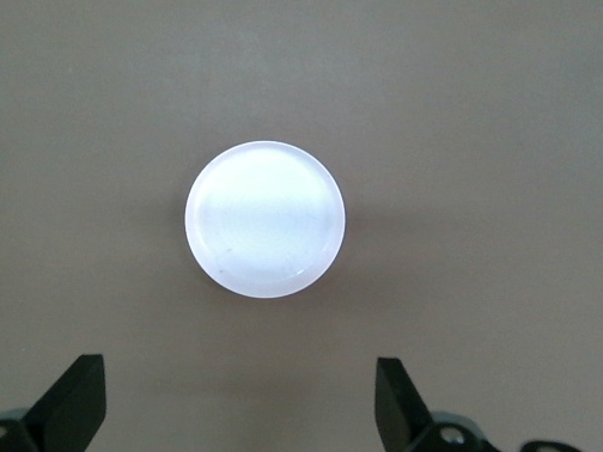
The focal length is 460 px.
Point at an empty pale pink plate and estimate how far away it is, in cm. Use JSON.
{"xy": [265, 218], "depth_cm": 55.5}
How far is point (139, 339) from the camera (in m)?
0.576
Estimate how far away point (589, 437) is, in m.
0.596
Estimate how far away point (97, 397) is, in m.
0.146
